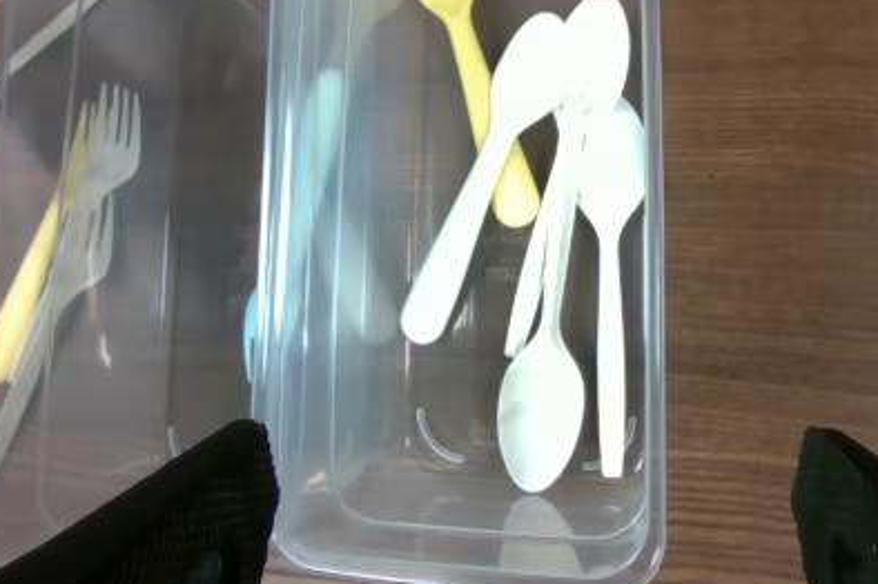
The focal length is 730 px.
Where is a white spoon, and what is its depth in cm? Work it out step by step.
Position in the image: (527, 88)
Opposite edges: (427, 342), (554, 16)
Size in pixels = sqrt((554 - 427)^2 + (342 - 16)^2) = 350 px
Real size ≈ 15.8 cm
Distance from the camera = focal length * real size / size in pixels = 730 * 15.8 / 350 = 33.0 cm
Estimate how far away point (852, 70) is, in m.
0.32
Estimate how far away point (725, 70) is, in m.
0.33
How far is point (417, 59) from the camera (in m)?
0.36
